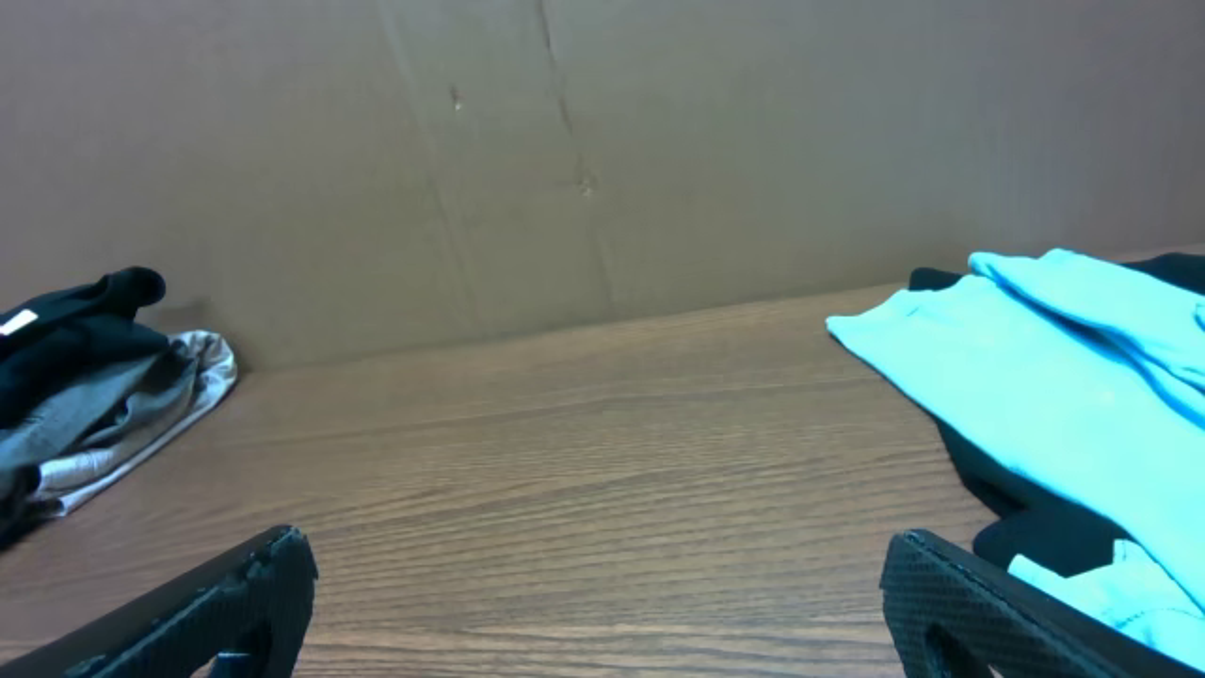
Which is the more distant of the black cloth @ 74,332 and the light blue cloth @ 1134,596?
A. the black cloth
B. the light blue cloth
A
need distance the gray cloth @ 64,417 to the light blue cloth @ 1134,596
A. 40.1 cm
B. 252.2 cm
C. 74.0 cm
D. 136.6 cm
C
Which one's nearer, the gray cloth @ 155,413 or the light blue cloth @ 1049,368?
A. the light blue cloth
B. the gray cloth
A
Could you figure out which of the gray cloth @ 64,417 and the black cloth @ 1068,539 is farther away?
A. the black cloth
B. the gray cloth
B
